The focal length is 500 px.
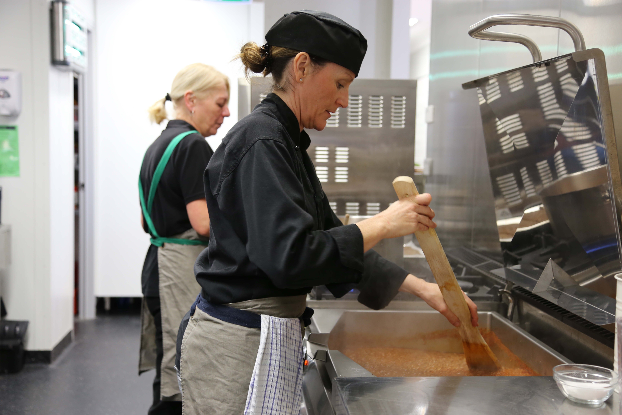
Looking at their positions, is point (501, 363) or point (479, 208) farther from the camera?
point (479, 208)

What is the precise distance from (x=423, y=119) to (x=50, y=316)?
7.10 meters

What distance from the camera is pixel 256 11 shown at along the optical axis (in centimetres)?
436

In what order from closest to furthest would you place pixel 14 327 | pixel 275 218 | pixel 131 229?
pixel 275 218 < pixel 14 327 < pixel 131 229

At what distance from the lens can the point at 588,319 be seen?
1.08 meters

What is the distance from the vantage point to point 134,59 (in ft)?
14.2

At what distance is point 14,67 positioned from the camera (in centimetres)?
321

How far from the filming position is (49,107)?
325 centimetres

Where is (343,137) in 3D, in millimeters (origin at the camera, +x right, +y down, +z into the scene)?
(135, -289, 2057)

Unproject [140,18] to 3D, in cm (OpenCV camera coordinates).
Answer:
(-147, -163, 432)

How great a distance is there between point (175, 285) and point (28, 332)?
1917mm

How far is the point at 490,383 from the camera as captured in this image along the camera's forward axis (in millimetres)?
1035

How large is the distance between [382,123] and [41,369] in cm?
281

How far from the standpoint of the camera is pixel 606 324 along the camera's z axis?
1.07m

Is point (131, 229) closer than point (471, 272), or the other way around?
point (471, 272)

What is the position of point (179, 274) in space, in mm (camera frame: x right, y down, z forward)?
(-547, 278, 2078)

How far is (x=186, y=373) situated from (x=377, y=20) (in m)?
3.02

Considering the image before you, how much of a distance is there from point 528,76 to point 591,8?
0.43 meters

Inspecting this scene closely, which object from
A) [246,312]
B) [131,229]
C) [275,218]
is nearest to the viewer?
[275,218]

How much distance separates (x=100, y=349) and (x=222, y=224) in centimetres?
315

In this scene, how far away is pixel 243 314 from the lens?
1.11 meters

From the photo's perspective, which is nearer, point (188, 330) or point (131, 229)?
point (188, 330)

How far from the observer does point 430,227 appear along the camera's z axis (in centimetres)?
110
